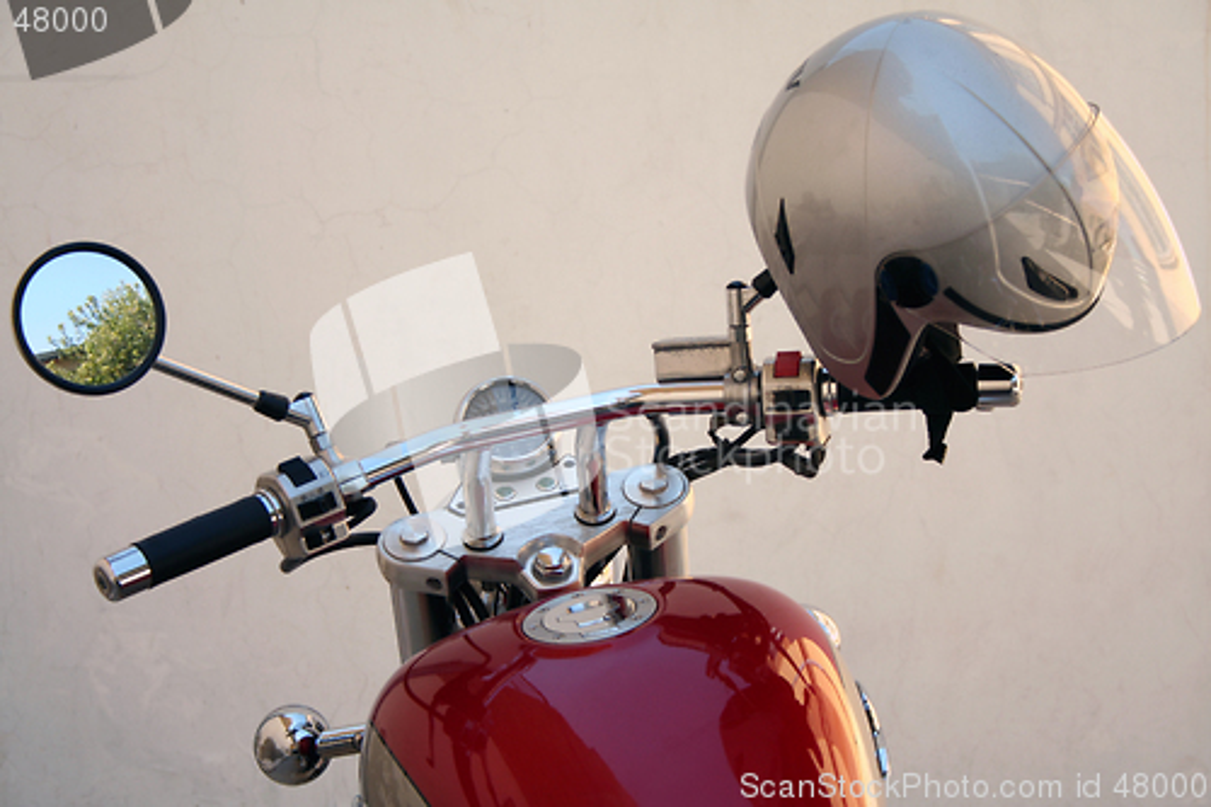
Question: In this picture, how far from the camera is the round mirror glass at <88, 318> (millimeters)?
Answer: I'd estimate 917 millimeters.

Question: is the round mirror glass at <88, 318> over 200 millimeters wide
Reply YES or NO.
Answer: NO

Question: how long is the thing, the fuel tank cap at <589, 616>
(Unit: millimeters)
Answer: Estimated 97 millimeters.

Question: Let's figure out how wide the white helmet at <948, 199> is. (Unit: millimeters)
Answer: About 237 millimeters.

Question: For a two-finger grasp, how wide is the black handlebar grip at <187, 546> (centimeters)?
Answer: The black handlebar grip at <187, 546>: about 3.2 centimeters.

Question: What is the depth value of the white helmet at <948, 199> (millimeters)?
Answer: 771 millimeters.

